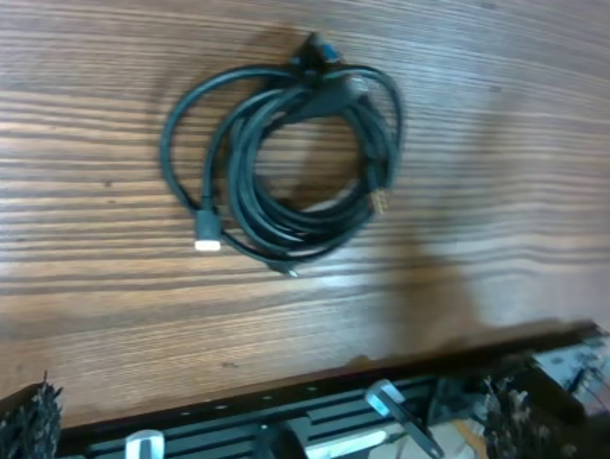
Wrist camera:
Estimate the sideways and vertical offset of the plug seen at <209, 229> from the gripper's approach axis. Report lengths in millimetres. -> Left by 41 millimetres, then down by 33 millimetres.
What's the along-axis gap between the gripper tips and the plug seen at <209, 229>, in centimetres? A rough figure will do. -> Roughly 17 centimetres.
